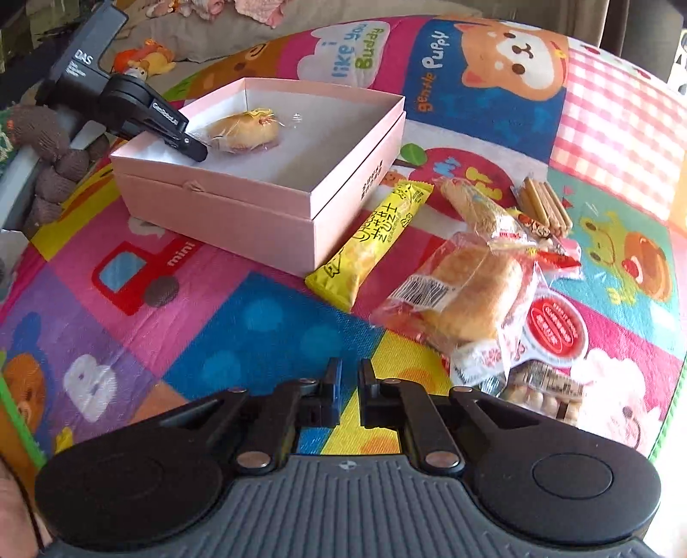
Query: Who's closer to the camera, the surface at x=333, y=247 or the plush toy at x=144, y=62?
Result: surface at x=333, y=247
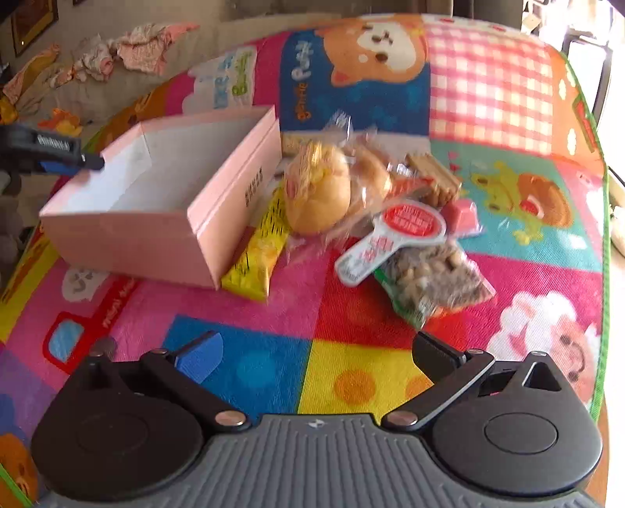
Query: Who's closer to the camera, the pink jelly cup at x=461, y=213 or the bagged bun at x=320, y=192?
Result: bagged bun
